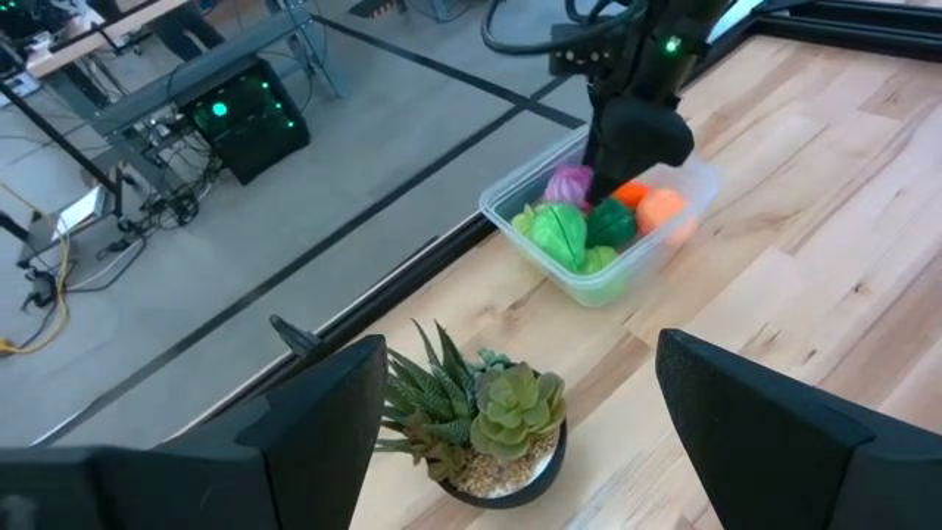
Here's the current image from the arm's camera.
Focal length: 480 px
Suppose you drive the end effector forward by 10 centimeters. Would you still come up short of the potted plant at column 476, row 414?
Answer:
Yes.
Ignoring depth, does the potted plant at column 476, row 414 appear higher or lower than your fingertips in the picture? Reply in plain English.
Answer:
The potted plant at column 476, row 414 is lower in the picture.
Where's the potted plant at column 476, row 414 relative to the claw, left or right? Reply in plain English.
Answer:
To center on the potted plant at column 476, row 414, the arm must translate left.
